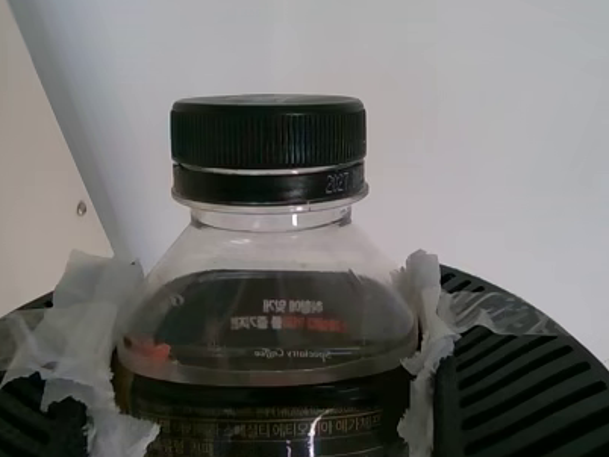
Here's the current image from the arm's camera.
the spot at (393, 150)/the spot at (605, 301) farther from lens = the spot at (605, 301)
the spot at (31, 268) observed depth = 50.2 cm
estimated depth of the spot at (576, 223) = 51.9 cm
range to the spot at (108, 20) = 44.6 cm
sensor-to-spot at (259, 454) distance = 9.2 cm
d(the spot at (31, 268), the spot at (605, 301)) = 53.6 cm
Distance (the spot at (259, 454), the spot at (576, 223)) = 49.6 cm
